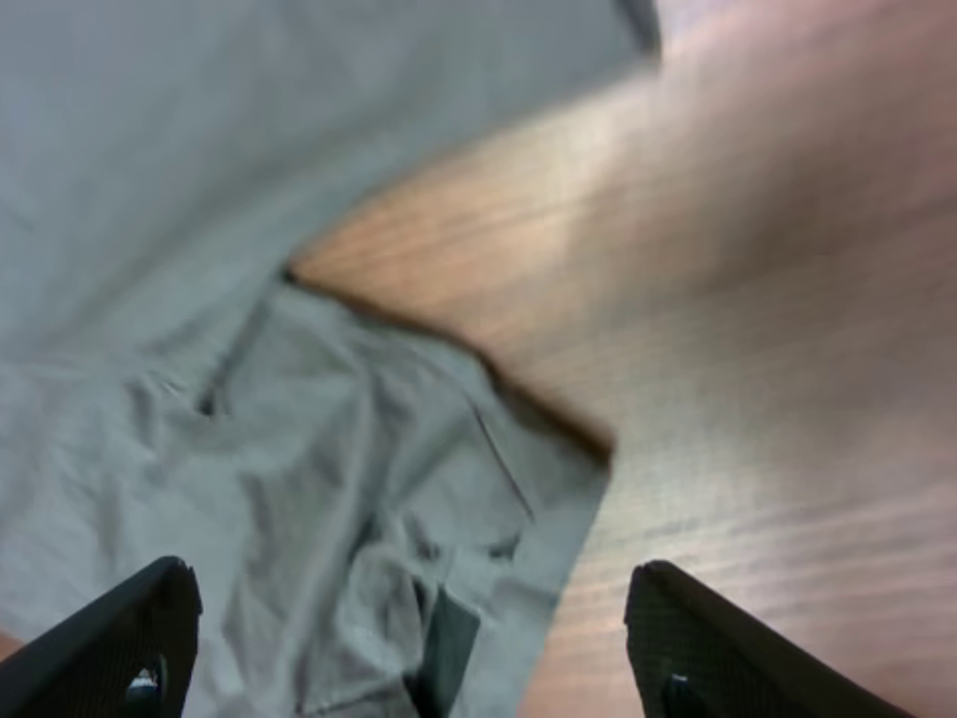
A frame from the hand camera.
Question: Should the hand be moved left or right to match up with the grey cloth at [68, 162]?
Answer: left

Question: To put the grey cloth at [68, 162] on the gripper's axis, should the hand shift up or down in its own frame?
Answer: up

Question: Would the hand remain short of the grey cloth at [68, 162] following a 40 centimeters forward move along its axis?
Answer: no

